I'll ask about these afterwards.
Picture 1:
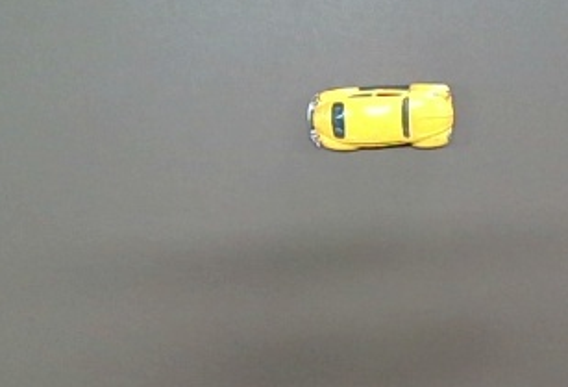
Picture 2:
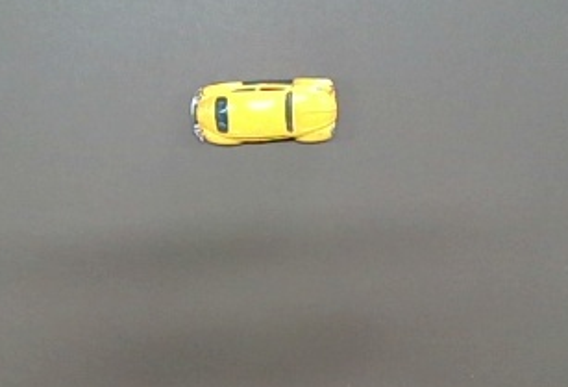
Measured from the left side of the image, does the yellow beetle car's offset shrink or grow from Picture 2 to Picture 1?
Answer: Grow
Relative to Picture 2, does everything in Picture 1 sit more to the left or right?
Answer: Right
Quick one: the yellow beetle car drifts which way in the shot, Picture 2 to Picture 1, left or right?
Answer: Right
